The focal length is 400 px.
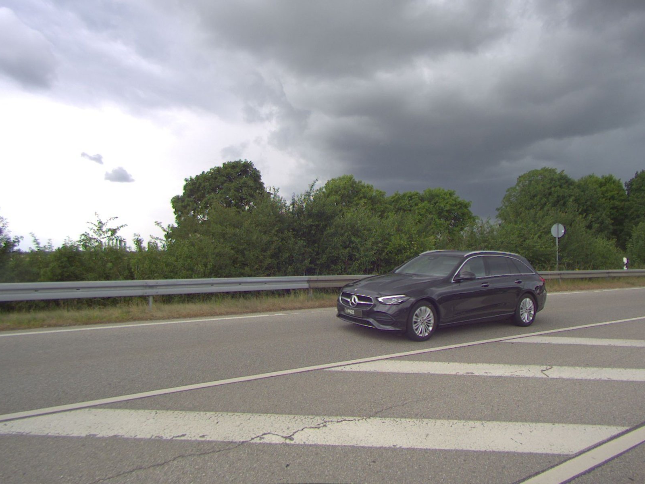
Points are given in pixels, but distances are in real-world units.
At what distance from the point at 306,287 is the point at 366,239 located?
11.2 ft

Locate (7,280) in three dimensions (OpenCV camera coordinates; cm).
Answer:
(-568, 68, 708)

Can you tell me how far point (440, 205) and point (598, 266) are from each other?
32.2 meters

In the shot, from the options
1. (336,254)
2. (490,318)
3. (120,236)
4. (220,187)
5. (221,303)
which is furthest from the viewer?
(220,187)

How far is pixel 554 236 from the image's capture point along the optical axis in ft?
59.2

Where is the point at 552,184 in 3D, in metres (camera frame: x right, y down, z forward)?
(24.87, -6.01, 43.31)

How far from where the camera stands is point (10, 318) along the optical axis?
718 centimetres

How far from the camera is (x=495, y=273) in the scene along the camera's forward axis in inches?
295

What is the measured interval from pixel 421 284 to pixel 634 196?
164ft

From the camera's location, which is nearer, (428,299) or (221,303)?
(428,299)

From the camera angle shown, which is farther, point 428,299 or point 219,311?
point 219,311

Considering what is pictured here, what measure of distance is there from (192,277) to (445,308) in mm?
5406

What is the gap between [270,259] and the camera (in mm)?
11706

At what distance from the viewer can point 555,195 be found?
41.6m

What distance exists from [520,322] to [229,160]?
98.4 ft

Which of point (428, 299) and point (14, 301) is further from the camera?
point (14, 301)

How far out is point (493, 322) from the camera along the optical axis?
793 centimetres

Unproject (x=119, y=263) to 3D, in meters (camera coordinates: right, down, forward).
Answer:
(-5.23, 0.52, 10.14)

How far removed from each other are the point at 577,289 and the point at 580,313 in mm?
6405

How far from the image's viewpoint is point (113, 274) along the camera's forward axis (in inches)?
375

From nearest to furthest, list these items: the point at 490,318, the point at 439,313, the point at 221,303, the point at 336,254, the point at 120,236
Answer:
the point at 439,313 → the point at 490,318 → the point at 221,303 → the point at 120,236 → the point at 336,254

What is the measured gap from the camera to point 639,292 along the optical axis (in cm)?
1415

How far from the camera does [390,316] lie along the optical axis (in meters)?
8.20
